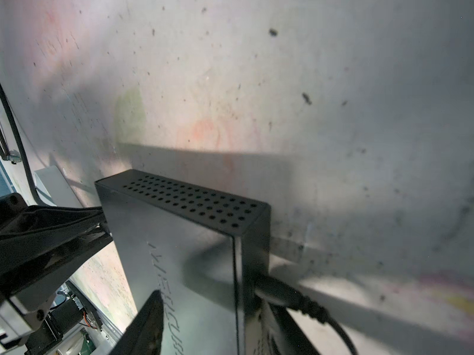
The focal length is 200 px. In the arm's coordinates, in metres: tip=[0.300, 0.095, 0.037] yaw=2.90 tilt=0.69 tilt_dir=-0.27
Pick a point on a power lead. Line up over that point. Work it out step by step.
Power lead: pixel (294, 298)
Going straight down, the gripper lands at: (206, 299)
Offset right in the picture: about 0.034 m
Offset up in the picture: about 0.018 m
Picture right, in the arm's axes = (cos(yaw), sin(yaw)) = (cos(2.90), sin(2.90)) = (-0.971, 0.239)
Picture up, in the arm's axes = (-sin(yaw), cos(yaw)) = (-0.239, -0.971)
Move = offset right * picture right + offset up * picture up = 0.034 * (-0.971, 0.239) + 0.018 * (-0.239, -0.971) = (-0.037, -0.009) m
Goal = tip + move = (0.300, 0.095) + (-0.037, -0.009) = (0.263, 0.086) m
Length of the move = sqrt((-0.037)^2 + (-0.009)^2) = 0.038 m
Lined up already (within 0.02 m)? 0.038 >= 0.02, so no
